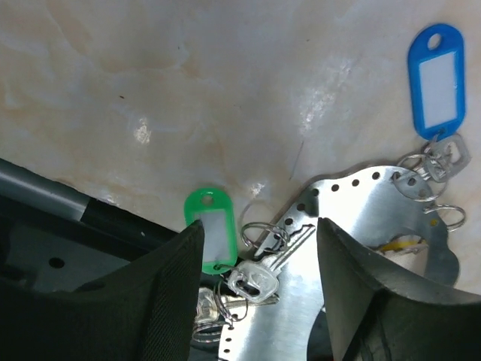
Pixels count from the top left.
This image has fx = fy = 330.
From the lens, the silver key located at (268, 274) is about 17 cm away.
